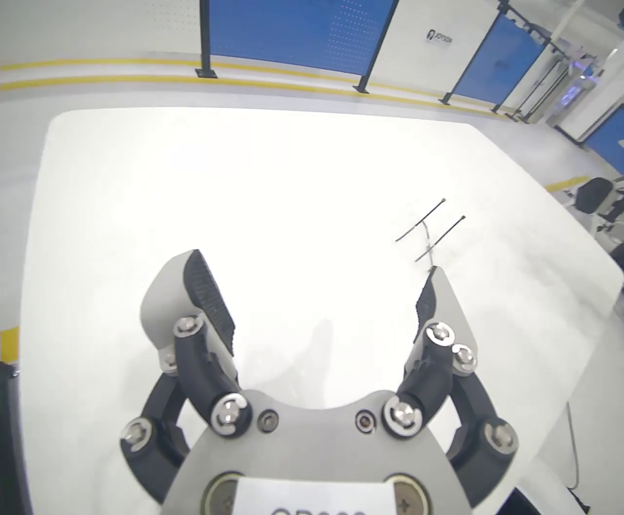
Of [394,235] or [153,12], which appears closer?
[394,235]

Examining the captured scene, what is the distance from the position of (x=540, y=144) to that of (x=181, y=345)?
4.818 metres

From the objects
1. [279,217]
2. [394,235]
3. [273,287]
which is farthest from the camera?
[394,235]

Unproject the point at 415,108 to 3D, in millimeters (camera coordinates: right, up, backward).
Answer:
(1156, 1747, -2655)

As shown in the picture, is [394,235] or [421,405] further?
[394,235]

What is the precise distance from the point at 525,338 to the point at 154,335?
1.270 feet

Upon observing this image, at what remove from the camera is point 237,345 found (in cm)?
19.0

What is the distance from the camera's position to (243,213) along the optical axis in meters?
0.273

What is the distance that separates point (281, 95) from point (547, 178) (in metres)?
3.017

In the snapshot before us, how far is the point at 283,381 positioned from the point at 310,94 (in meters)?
2.529

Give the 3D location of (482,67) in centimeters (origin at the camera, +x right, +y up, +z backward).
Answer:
(215.3, 246.3, -278.6)

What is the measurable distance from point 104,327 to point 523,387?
1.337 feet

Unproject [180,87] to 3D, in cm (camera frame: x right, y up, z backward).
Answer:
(-96.9, 121.8, -159.2)

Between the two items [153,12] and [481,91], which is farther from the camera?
[481,91]

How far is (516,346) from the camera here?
0.268 metres

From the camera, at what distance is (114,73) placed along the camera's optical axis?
1444 mm

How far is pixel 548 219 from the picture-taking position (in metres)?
0.487

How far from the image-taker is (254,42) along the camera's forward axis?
174.1 centimetres

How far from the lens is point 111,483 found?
12.5 cm

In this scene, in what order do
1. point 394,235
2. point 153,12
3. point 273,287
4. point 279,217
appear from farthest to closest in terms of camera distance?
point 153,12, point 394,235, point 279,217, point 273,287

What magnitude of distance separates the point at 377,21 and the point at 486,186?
2.453 metres

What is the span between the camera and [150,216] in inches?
9.40

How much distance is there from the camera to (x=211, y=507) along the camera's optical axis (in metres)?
0.044
